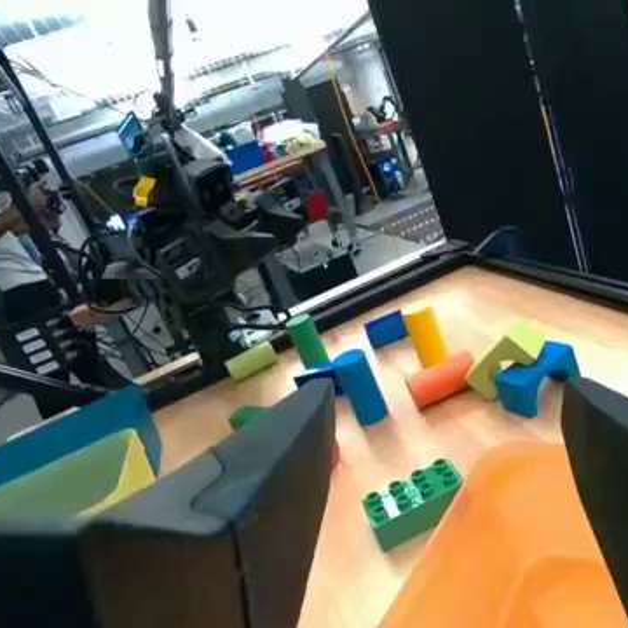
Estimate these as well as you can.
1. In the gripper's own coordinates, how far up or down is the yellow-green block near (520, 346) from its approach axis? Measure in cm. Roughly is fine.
down 13
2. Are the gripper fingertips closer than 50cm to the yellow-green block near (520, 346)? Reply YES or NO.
YES
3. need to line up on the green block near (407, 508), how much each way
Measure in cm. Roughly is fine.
left 1 and down 19
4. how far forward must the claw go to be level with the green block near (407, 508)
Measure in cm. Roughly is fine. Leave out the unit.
20
